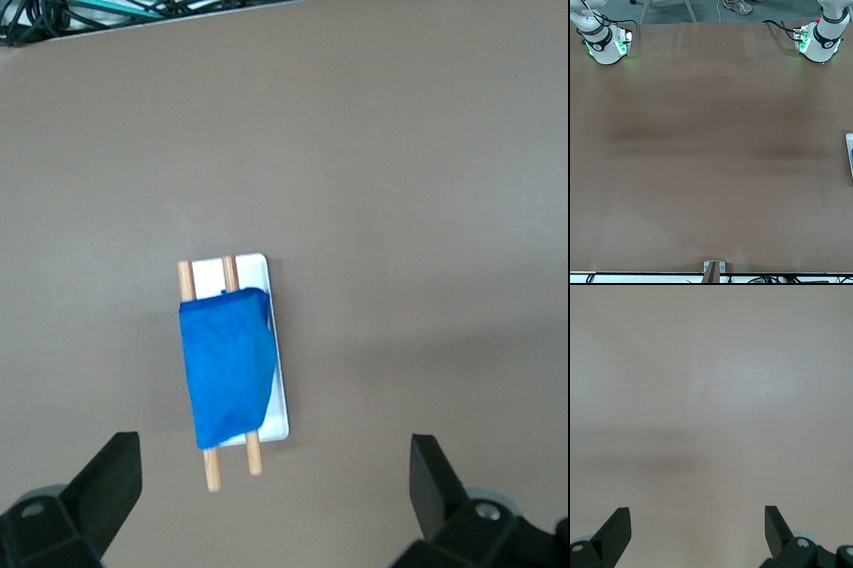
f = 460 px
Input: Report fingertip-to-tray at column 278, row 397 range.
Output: 0.43 metres
